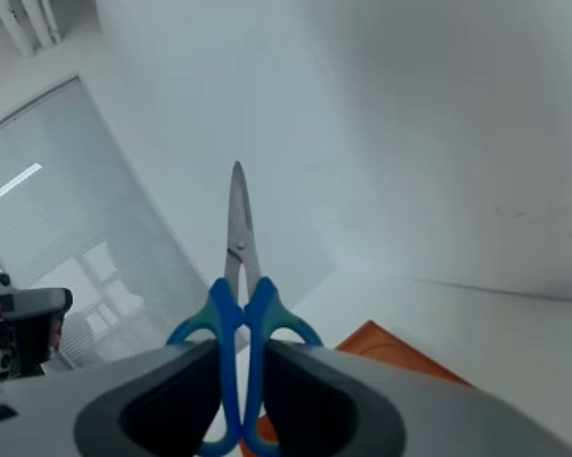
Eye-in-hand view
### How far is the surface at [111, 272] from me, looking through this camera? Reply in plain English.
Measured from the camera, the surface at [111, 272] is 115.0 cm away.

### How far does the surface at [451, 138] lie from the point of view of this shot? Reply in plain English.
The depth of the surface at [451, 138] is 27.1 cm.

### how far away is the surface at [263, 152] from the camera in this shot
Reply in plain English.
In this image, the depth of the surface at [263, 152] is roughly 61.2 cm.

